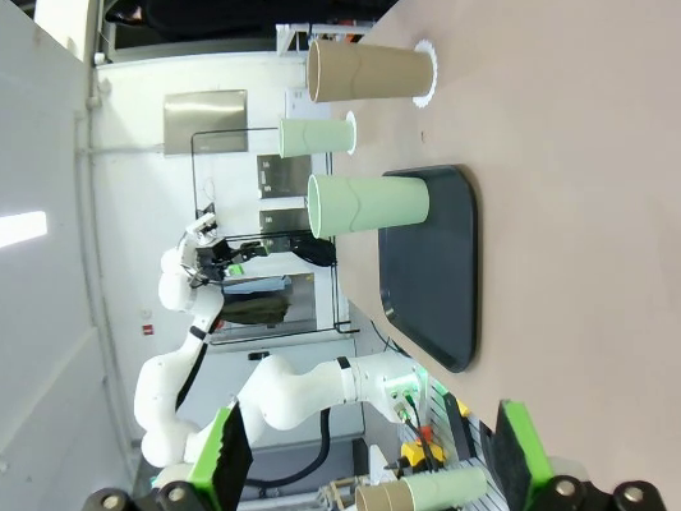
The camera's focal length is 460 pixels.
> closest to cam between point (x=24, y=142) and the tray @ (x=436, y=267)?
The tray @ (x=436, y=267)
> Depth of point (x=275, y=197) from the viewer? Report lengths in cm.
434.0 centimetres
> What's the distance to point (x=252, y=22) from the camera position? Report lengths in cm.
218.0 centimetres
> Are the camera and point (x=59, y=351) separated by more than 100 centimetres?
Yep
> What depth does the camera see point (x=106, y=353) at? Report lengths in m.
3.955 metres
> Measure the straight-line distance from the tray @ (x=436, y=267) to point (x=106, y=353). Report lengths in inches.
164.3 inches
